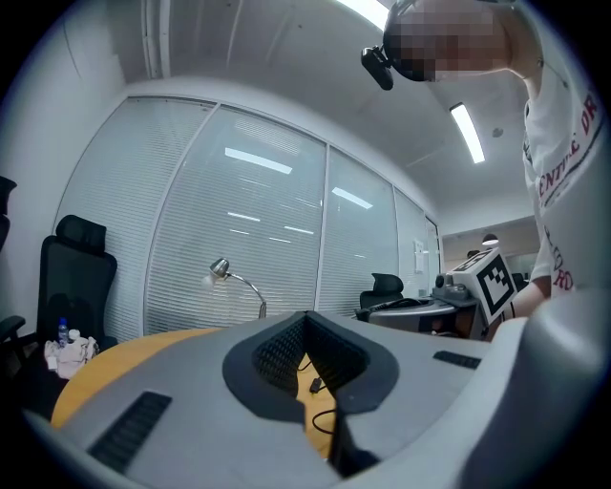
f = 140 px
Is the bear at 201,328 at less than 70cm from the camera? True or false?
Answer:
I'd need a view that shows the bear, and this one doesn't.
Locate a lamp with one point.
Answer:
221,266
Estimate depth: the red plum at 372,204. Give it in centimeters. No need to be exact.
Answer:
The camera can't see the red plum from here.
